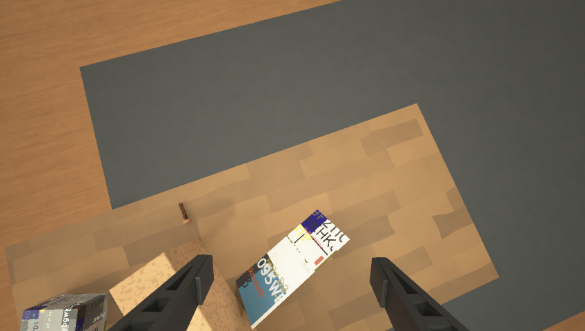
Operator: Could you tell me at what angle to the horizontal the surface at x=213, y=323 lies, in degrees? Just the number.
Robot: 90
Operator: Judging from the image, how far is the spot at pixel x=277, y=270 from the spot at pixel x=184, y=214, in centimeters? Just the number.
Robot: 13.7
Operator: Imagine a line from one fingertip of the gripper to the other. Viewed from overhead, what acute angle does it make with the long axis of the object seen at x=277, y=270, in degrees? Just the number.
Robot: 41
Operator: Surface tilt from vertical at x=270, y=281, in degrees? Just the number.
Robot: 38
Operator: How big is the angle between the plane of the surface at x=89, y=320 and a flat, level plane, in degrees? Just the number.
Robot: 90
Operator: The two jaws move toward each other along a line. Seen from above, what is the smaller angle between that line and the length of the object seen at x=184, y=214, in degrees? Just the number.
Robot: 66
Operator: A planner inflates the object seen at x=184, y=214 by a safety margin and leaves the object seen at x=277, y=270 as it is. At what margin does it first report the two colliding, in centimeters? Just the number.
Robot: 9.4
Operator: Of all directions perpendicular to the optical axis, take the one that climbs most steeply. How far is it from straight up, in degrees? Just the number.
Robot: 80
